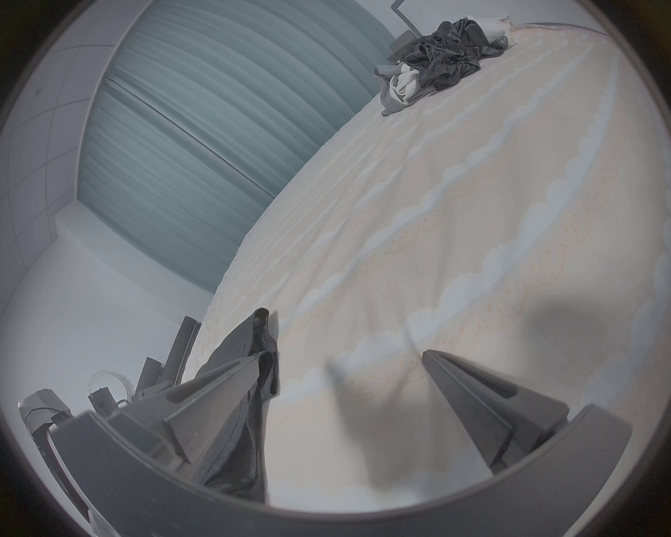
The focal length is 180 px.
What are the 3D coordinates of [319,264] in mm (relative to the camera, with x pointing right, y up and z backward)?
(-18, 6, -197)

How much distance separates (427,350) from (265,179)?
5.583ft

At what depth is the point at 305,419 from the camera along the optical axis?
0.100m

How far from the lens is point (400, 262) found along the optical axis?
0.117 metres

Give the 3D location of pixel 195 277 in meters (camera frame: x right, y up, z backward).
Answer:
(-1.782, -0.100, -1.958)

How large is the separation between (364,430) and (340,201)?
10.07 inches

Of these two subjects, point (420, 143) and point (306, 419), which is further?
point (420, 143)

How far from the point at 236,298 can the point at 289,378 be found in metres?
0.361

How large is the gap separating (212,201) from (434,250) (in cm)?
191.9

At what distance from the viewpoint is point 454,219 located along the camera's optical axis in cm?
10.1

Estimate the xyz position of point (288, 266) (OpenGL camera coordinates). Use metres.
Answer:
(-0.069, 0.004, -0.263)

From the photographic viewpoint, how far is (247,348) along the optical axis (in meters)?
0.173

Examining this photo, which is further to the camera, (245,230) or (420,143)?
(245,230)

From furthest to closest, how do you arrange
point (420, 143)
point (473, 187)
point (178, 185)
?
1. point (178, 185)
2. point (420, 143)
3. point (473, 187)

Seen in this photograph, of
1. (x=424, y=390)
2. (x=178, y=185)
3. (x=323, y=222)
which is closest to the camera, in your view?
(x=424, y=390)

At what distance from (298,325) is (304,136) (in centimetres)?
155.4

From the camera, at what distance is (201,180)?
4.273 ft

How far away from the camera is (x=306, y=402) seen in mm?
108

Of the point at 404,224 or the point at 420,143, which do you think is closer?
the point at 404,224

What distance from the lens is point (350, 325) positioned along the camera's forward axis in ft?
0.395

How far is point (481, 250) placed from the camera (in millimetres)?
79

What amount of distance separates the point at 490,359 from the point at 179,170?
207.1 centimetres

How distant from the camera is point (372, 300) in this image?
0.118m
